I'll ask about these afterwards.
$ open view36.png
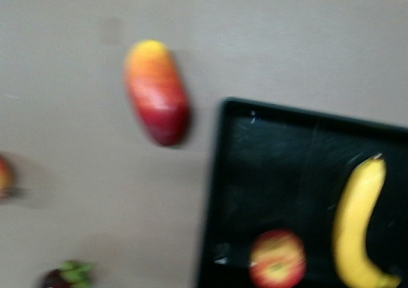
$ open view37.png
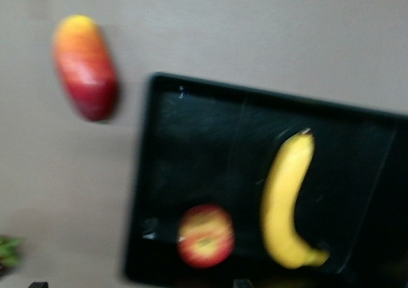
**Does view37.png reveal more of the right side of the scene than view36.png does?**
yes

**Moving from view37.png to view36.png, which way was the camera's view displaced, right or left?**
left

